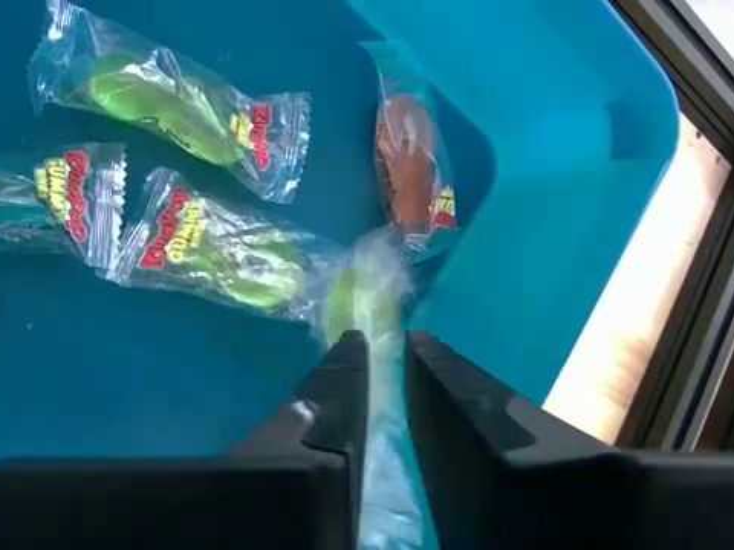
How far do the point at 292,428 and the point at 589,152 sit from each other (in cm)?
14.8

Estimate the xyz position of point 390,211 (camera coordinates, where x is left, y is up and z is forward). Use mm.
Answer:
(-8, 22, 175)

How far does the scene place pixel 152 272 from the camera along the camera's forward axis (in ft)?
0.455

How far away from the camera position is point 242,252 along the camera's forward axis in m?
0.146

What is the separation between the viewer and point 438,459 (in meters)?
0.084

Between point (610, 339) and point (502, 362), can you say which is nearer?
point (502, 362)

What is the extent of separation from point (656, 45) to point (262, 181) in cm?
18.5

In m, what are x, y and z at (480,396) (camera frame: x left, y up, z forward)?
(-0.017, -0.018, 0.076)

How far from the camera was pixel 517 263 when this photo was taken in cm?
16.7

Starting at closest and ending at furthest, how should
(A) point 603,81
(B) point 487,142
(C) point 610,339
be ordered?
(A) point 603,81 < (B) point 487,142 < (C) point 610,339

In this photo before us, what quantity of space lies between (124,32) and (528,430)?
150 millimetres

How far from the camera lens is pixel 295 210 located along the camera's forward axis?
0.165 m

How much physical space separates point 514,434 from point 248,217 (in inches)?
4.29

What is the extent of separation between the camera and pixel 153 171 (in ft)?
0.476

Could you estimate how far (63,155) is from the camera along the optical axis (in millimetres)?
135

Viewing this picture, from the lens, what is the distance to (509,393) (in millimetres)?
78

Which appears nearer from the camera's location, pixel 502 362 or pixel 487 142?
pixel 502 362
